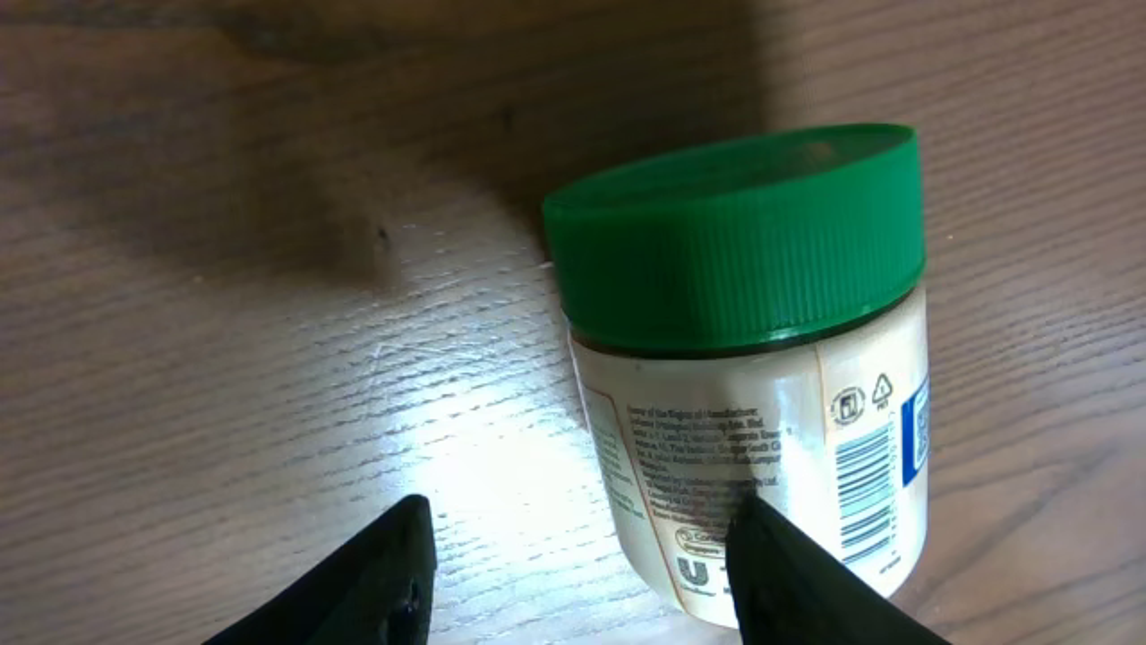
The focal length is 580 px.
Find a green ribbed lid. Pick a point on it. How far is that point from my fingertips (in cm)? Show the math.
Where the fingertips would meet: pixel (571, 529), depth: about 9.5 cm
Green ribbed lid: pixel (738, 242), depth: about 8.3 cm
Forward = object depth - fingertip depth = 8.3 - 9.5 = -1.2 cm
Right of the fingertips: about 2.4 cm
Down from the fingertips: about -4.5 cm
Straight-line distance = sqrt(forward^2 + right^2 + down^2) = sqrt((-1.2)^2 + 2.4^2 + (-4.5)^2) = 5.2 cm
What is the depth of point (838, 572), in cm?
6.7
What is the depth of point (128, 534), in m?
0.133
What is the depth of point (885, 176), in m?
0.086
